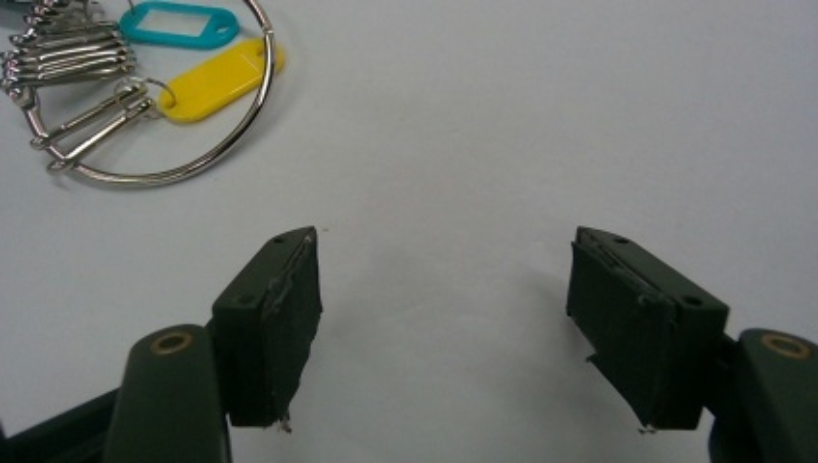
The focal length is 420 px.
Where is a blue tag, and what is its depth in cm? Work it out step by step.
Position in the image: (220, 29)
Edge pixels: (120, 20), (237, 30)
Size in pixels = sqrt((237 - 120)^2 + (30 - 20)^2) = 117 px
Physical size: about 4.9 cm
Depth = focal length * physical size / size in pixels = 420 * 4.9 / 117 = 17.6 cm
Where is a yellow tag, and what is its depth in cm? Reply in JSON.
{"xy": [211, 85], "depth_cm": 14.9}
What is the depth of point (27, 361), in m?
0.111
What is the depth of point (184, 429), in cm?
4.7
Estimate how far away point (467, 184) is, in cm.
13.0
